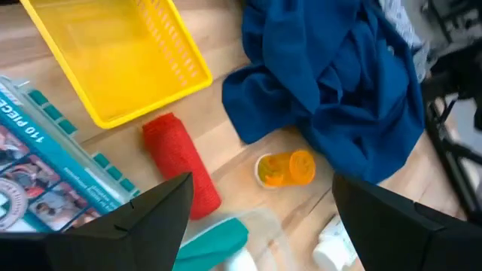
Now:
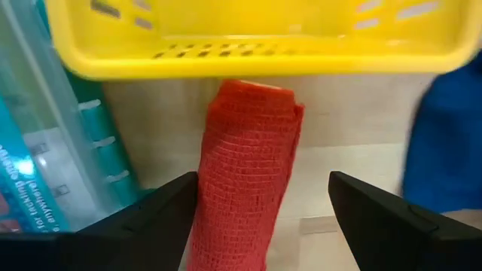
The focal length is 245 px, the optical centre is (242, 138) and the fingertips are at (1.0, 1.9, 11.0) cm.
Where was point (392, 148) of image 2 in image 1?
[226, 123]
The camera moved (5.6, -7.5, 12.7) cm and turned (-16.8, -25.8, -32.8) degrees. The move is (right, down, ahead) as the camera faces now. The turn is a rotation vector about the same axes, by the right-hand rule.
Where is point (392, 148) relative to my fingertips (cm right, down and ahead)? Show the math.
Match in image 1: (226, 123)
Lens distortion: small
With the camera's turn undone = (226, 123) rotated by (16.8, 25.8, 32.8) degrees = (374, 73)
Shift in y = 73 - 148 = -75 px
Pixels from centre = 73 - 138 = -65 px
Depth = (focal length · move down - pixels from centre · move ahead) / shift = (245 · (-7.5) - (-65) · 12.7) / (-75) = (-1837.5 - (-825.5)) / (-75) = -1012 / (-75) = 13.5 cm
Right of the camera = (x - centre x) · depth / focal length = (392 - 242) · 13.5 / 245 = 8.3 cm
Down from the camera = (y - centre y) · depth / focal length = (148 - 138) · 13.5 / 245 = 0.6 cm
Offset = (right, down, depth) - fingertips = (8.3, 0.6, 13.5) - (1.0, 1.9, 11.0) = (7.3, -1.3, 2.5) cm
Would closing now pinch that exact spot? no
